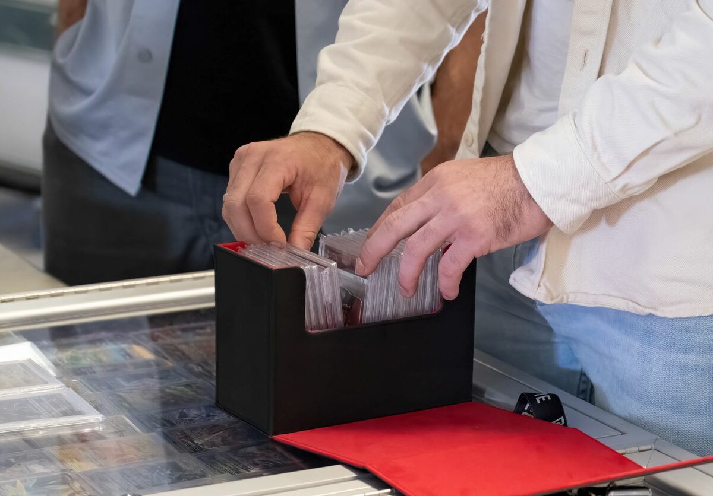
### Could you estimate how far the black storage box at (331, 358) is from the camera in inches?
About 36.3 inches.

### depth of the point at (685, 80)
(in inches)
About 35.0 inches.

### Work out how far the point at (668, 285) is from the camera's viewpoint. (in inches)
About 38.2 inches.

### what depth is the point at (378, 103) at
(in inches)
About 44.8 inches.

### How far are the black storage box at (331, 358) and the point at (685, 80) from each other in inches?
About 11.9 inches.

